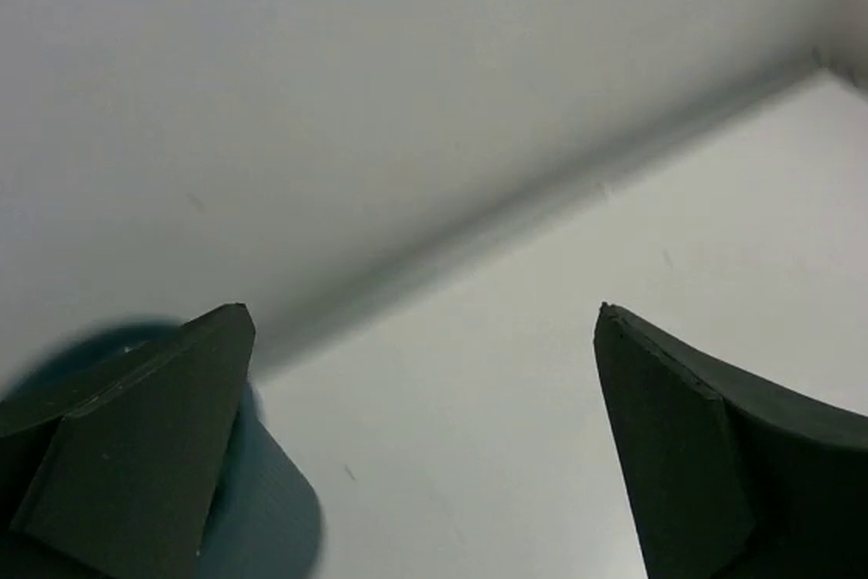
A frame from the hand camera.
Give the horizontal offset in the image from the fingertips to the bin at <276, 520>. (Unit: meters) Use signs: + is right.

-0.110

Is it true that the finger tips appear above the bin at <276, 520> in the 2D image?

yes

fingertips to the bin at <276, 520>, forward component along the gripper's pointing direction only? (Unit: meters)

0.041

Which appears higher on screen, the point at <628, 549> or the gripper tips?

the gripper tips

